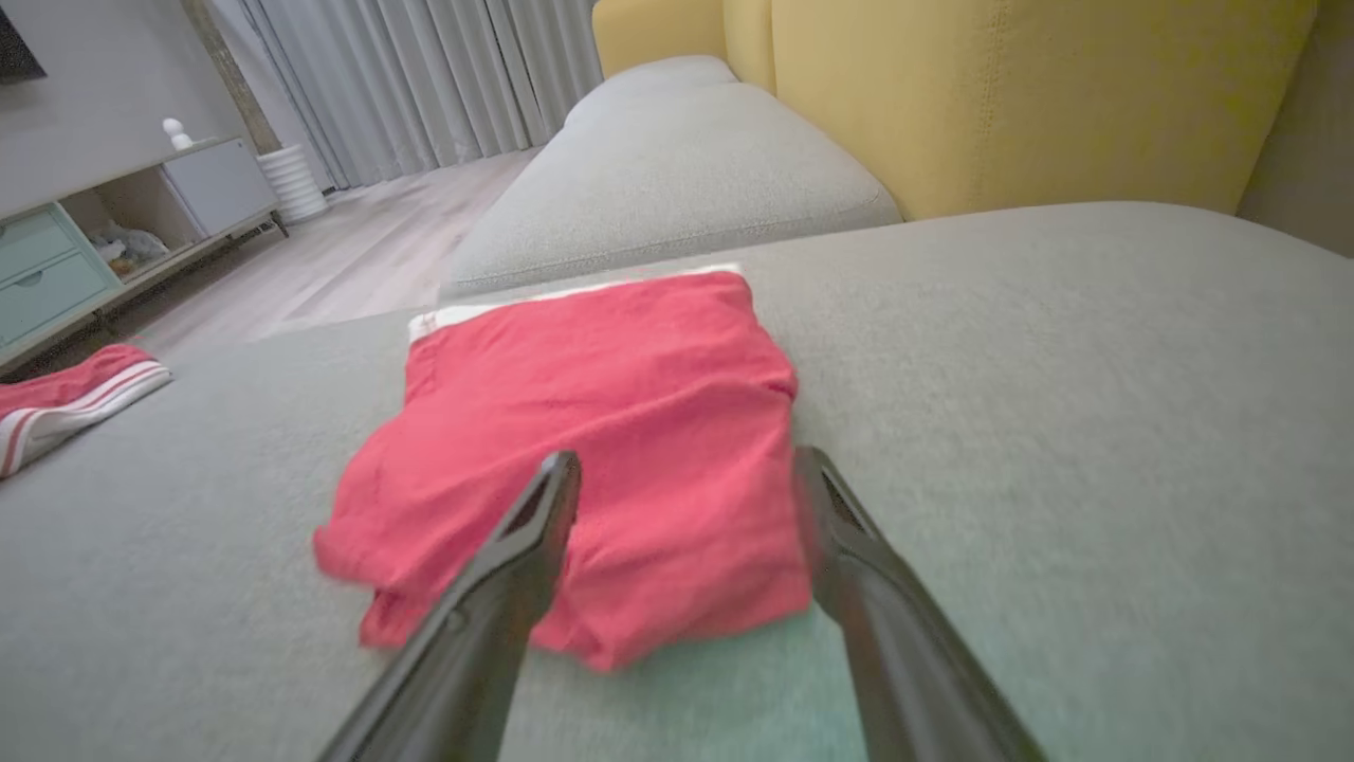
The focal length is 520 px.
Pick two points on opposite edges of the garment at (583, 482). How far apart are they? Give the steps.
Actual span ≈ 16.0 cm
Endpoints: (316, 532), (790, 444)
Span in pixels = √((790 - 316)² + (532 - 444)²) = 482 px
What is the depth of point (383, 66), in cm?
313.4
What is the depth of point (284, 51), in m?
3.053
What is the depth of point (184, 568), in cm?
21.9
